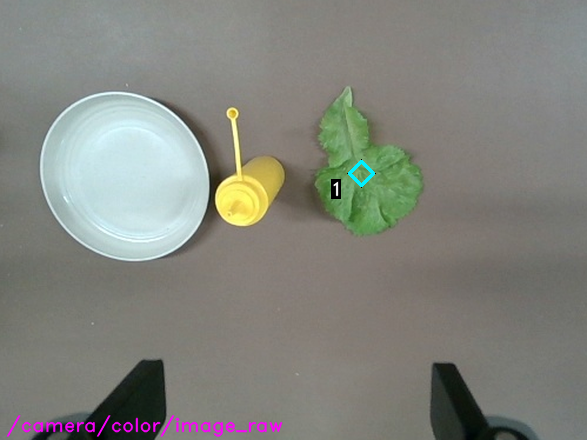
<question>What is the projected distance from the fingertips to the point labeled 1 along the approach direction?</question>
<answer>375 mm</answer>
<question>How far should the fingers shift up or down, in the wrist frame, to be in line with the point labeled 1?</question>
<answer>Up 57 mm</answer>
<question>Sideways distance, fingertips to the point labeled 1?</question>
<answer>Right 49 mm</answer>
